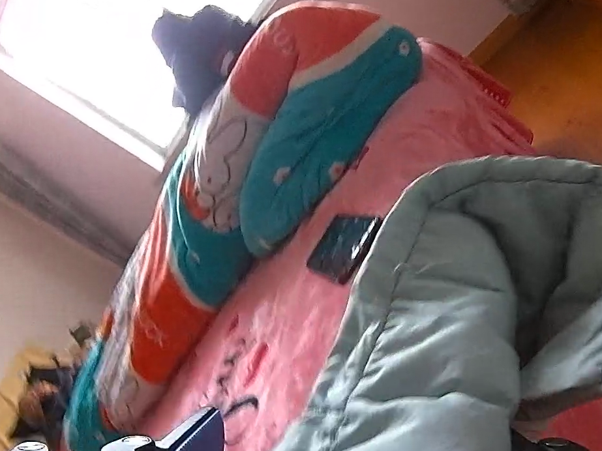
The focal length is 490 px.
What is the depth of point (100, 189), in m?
2.288
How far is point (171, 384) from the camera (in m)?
0.965
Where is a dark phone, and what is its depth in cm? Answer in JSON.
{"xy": [345, 240], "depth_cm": 52.8}
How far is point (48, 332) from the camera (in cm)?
215.7
